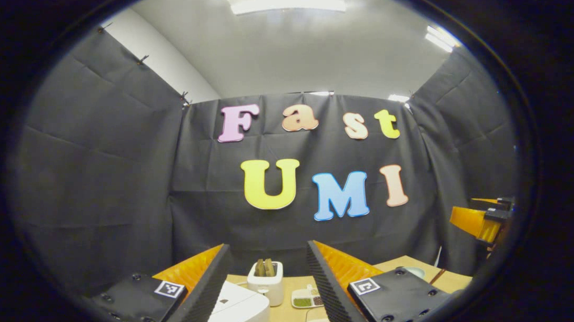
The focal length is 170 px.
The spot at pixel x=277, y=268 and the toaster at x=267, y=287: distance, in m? 0.180
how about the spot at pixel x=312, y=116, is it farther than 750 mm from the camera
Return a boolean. true
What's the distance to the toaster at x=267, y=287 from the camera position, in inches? 16.8
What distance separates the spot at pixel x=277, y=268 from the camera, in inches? 23.6
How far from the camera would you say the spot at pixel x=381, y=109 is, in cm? 110.7
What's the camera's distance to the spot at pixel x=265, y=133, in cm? 113.7
